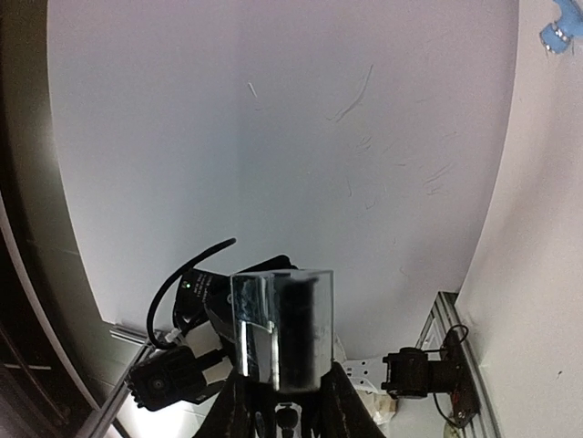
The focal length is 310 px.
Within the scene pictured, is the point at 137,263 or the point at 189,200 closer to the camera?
the point at 189,200

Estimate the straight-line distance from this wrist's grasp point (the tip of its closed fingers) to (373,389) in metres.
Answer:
0.464

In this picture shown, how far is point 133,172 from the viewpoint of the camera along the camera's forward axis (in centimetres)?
61.7

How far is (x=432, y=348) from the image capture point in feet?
2.033

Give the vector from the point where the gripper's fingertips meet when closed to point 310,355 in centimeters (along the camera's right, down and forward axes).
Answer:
(0.4, -1.9, -2.4)

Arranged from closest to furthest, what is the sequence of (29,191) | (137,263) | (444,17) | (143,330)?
(444,17) < (137,263) < (143,330) < (29,191)

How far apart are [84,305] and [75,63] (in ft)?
4.451

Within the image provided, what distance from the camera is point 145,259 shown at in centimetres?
71.5

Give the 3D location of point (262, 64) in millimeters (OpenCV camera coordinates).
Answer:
(-38, -263, 489)

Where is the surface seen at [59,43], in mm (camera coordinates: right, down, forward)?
(-515, -402, 510)

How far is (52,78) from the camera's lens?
1.802 ft

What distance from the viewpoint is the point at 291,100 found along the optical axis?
50.9 centimetres

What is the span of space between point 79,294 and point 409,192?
1.626 meters

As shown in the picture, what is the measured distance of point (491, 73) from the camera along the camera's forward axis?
41.9cm

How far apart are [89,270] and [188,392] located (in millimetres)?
767

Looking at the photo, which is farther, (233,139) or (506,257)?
(233,139)

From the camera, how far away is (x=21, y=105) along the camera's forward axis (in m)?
0.978

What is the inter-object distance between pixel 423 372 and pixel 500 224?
28.4cm

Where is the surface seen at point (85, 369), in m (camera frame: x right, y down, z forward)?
(-1.445, 1.080, 1.778)

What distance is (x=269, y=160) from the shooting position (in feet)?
1.841

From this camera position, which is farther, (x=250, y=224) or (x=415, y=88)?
(x=250, y=224)

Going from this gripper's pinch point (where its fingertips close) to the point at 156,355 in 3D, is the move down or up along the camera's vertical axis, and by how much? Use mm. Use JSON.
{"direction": "down", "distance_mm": 42}

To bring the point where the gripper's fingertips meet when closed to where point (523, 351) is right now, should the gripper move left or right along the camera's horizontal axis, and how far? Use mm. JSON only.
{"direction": "right", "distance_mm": 328}

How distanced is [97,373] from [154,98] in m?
2.082

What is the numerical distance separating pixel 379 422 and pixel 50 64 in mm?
1324

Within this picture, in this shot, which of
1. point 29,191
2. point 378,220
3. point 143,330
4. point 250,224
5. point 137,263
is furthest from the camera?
point 29,191

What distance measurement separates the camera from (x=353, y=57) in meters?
0.460
